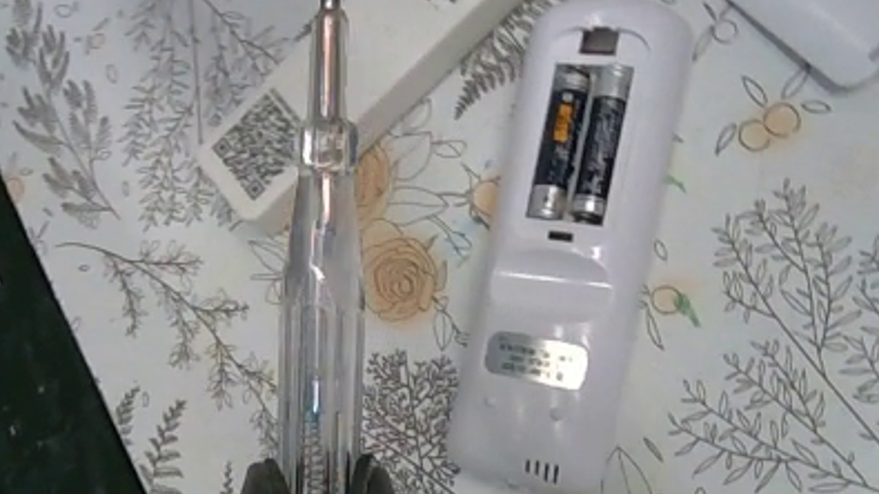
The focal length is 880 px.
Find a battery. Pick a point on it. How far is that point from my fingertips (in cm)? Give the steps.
Where the fingertips would meet: at (328, 485), depth ≈ 14.9 cm
Battery: at (615, 78), depth ≈ 24.0 cm
Forward = object depth − fingertip depth = 24.0 − 14.9 = 9.1 cm
Right of the fingertips ≈ 7.8 cm
Down from the fingertips ≈ -10.0 cm
Distance = √(forward² + right² + down²) = √(9.1² + 7.8² + (-10.0)²) = 15.6 cm
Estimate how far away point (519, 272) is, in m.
0.244
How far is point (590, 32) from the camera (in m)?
0.245
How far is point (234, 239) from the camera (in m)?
0.304
